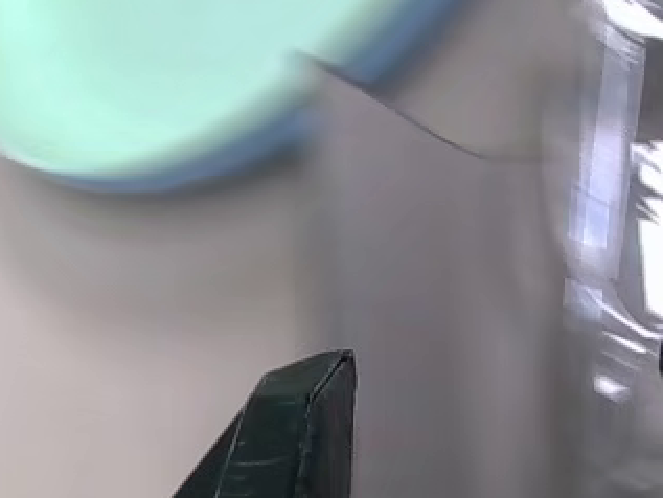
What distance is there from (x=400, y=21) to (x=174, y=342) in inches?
3.75

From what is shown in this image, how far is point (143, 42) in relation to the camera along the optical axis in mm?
237

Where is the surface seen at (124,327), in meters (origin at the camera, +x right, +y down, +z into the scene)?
(-0.054, 0.021, 0.223)

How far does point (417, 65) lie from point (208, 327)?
80 mm

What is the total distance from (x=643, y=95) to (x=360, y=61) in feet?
0.21

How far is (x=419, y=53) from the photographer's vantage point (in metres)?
0.19

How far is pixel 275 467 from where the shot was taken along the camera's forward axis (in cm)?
7.3

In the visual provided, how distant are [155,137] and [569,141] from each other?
0.353 ft

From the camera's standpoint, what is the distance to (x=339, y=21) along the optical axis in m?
0.19

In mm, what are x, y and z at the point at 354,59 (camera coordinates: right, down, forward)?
(5, -42, 187)

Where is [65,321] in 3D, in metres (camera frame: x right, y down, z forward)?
(-0.073, 0.020, 0.237)

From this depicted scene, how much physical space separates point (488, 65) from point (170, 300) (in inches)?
3.90

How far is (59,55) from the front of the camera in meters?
0.25

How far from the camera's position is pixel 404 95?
188mm

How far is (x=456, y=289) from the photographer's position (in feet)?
0.49

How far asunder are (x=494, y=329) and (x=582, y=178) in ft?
0.11

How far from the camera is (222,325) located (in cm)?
20.2

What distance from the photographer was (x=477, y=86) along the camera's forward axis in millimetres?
177
